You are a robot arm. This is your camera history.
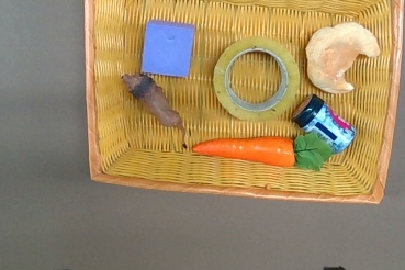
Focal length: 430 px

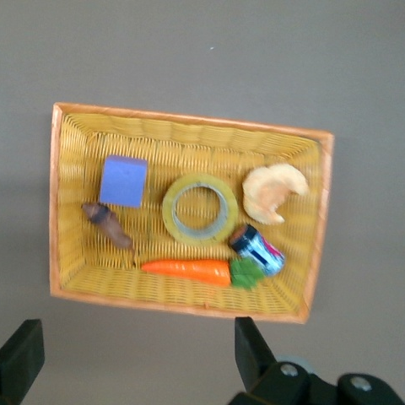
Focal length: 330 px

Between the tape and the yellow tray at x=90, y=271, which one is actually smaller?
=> the tape
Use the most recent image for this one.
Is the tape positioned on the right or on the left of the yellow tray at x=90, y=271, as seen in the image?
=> right
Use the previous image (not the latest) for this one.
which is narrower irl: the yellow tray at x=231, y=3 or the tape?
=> the tape
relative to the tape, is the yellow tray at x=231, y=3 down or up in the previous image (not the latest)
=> up
